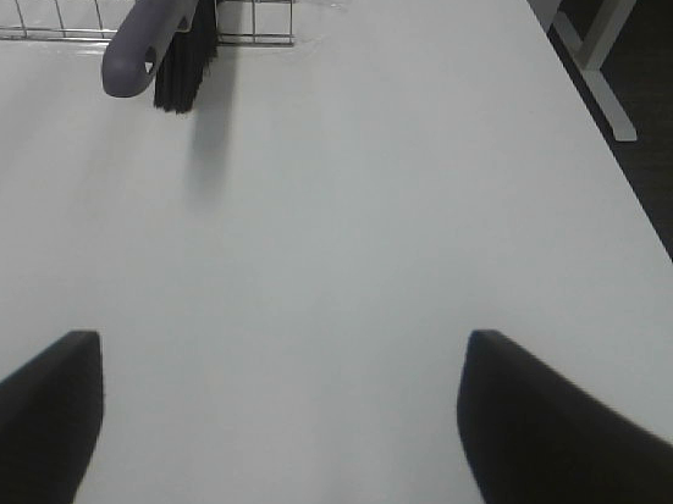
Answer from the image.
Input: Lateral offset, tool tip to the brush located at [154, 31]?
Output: Left by 0.074 meters
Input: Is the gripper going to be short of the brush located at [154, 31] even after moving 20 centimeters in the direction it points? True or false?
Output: True
